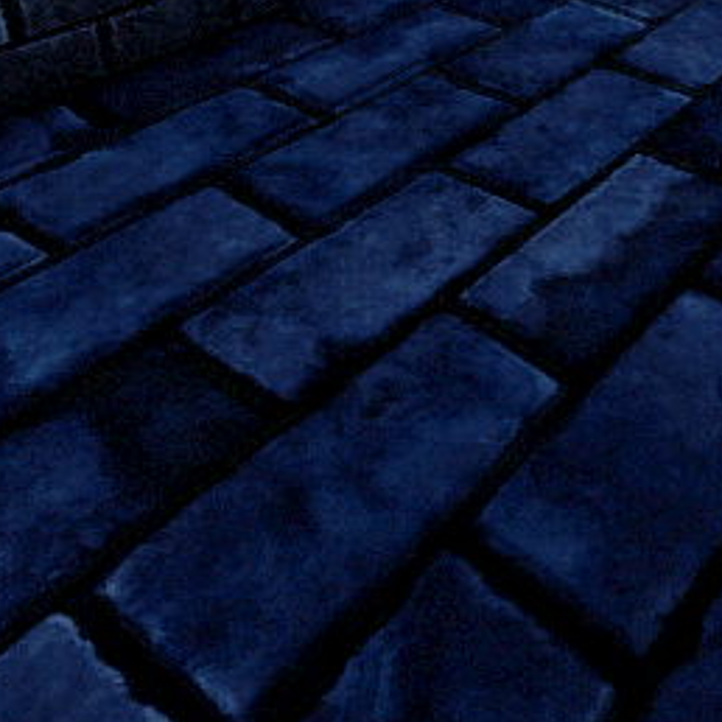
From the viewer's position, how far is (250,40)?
2.25 metres

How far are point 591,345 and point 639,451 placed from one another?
228 millimetres

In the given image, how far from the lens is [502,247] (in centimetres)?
159

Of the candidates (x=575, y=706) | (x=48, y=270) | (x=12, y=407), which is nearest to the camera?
(x=575, y=706)

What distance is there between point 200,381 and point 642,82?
126 cm

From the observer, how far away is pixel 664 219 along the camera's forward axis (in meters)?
1.61

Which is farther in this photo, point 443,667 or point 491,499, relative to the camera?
point 491,499

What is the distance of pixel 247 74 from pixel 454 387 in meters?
1.16

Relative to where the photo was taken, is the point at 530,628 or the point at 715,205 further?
the point at 715,205

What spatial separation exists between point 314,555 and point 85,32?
141 centimetres

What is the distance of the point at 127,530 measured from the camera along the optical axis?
1227mm

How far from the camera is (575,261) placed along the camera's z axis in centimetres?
153

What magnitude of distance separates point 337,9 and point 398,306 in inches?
47.7

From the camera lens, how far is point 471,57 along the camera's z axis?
212cm

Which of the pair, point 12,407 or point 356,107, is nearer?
point 12,407

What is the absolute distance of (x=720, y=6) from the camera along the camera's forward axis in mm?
2295

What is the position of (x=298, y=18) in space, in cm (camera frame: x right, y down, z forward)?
(-17, -95, 237)

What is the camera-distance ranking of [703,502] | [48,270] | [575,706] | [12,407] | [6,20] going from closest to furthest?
[575,706] → [703,502] → [12,407] → [48,270] → [6,20]

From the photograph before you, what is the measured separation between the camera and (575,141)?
5.88ft

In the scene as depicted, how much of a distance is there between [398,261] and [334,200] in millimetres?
217

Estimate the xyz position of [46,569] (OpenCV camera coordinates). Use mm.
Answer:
(-358, 226, 1186)

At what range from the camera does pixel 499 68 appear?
207cm

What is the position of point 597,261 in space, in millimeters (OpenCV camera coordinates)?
(417, -178, 1529)
